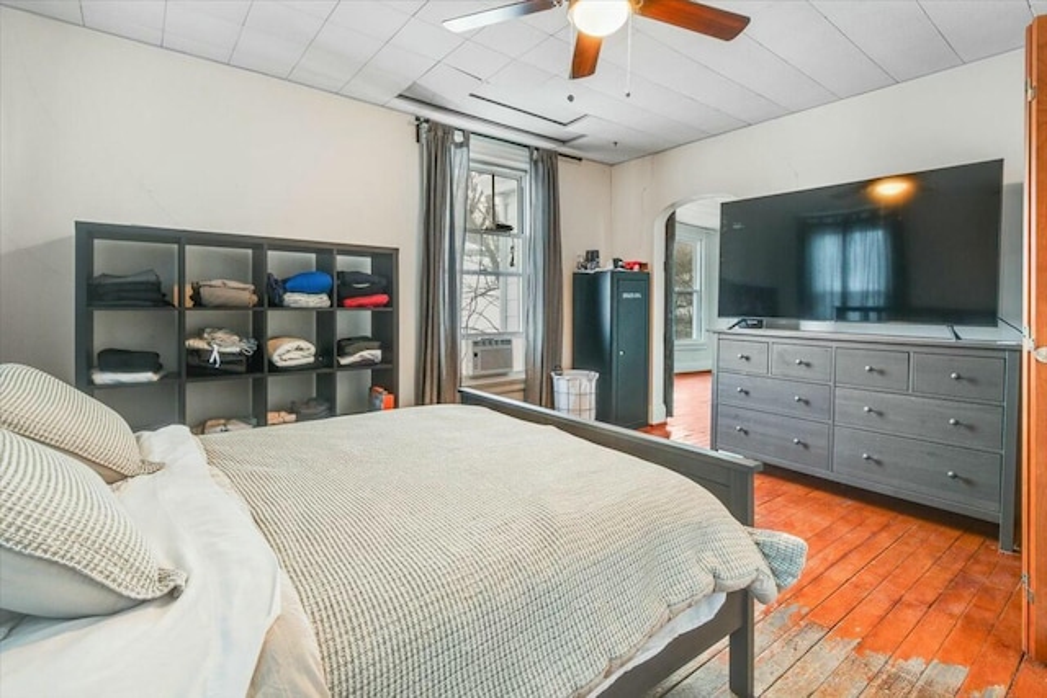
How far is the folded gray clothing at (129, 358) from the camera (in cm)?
256.6
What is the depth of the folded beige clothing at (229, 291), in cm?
279.9
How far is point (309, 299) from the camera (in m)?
3.066
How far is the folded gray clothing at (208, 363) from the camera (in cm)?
279.3
